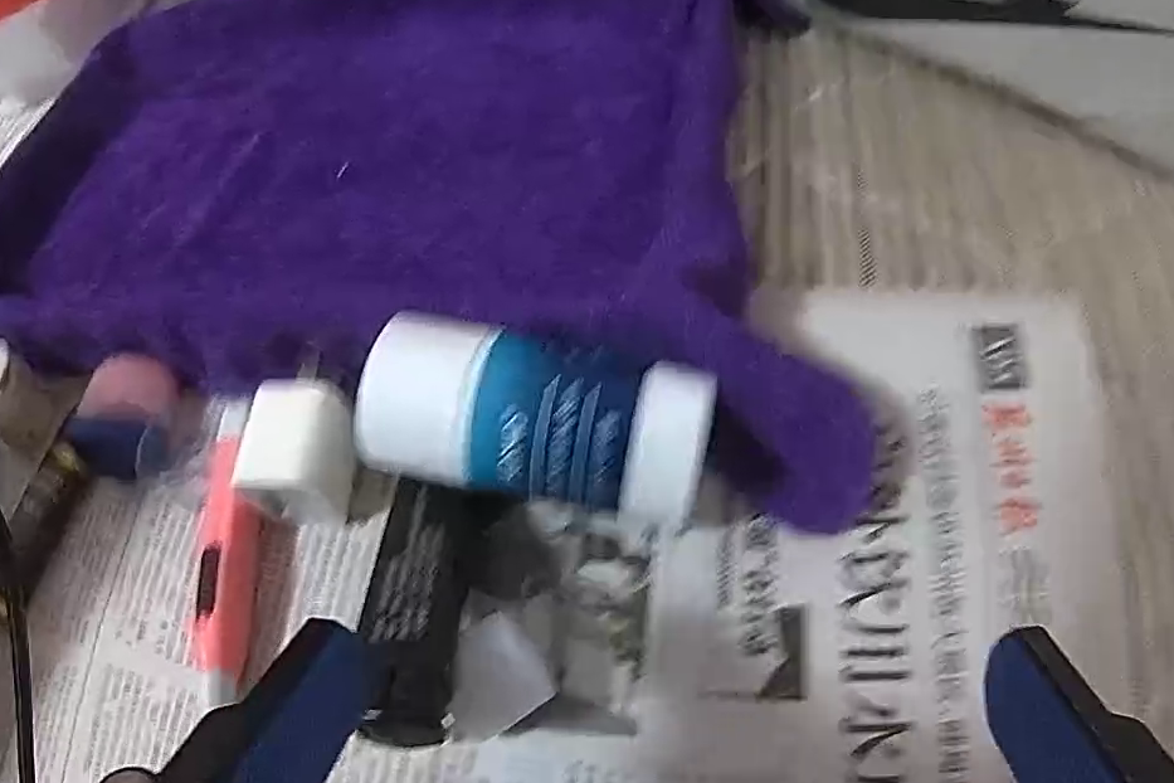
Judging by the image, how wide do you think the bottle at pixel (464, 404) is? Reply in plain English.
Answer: Edge to edge, the bottle at pixel (464, 404) spans 3.4 centimeters.
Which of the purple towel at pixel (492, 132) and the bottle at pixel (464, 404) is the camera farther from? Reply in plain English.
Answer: Given the purple towel at pixel (492, 132) and the bottle at pixel (464, 404), the farther one from the lens is the purple towel.
